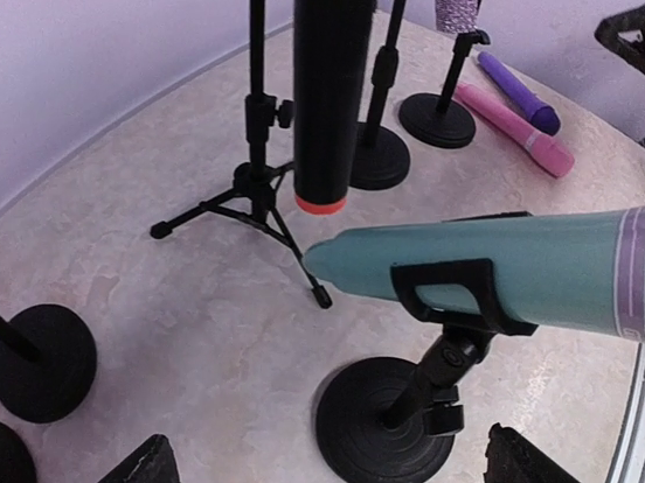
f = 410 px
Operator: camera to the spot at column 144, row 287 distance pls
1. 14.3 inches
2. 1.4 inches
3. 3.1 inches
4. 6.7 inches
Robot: 1. 14.3 inches
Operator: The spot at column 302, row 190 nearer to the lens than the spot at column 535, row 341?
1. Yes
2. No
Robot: 1. Yes
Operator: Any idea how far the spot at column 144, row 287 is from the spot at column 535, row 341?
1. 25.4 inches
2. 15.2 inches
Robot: 2. 15.2 inches
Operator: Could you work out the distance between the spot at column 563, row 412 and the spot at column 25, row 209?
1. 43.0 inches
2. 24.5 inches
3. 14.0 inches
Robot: 2. 24.5 inches
